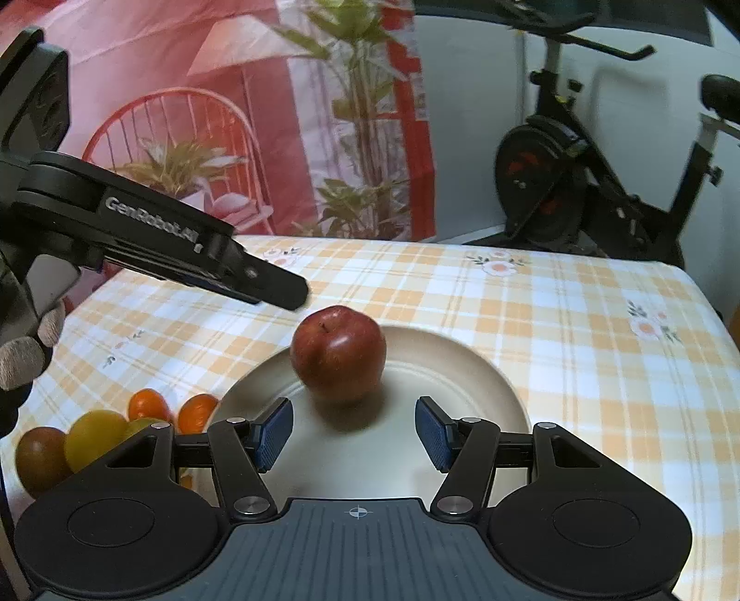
- Out of the surface at [272, 90] and the surface at [476, 58], which one is the farther away? Use a full sentence.
- Comparing the surface at [476, 58] and the surface at [272, 90], the more distant object is the surface at [476, 58].
- I want to know how far the surface at [475, 161] is from the camera. Measure in m. Round it. Use a full sentence.
- The surface at [475, 161] has a depth from the camera of 1.27 meters.
- Need the camera-distance difference: the surface at [130, 129] minus the surface at [566, 320]. Measure in m. Round it. Use a full sentence.
- The additional distance from the camera to the surface at [130, 129], beyond the surface at [566, 320], is 0.24 meters.
- What's the depth to the surface at [234, 441]? Measure in m. Round it. Use a full sentence.
- The surface at [234, 441] is at a depth of 0.08 meters.
- Camera distance of the surface at [319, 256]? Measure in m. Round it. Use a full sentence.
- The camera is separated from the surface at [319, 256] by 0.42 meters.
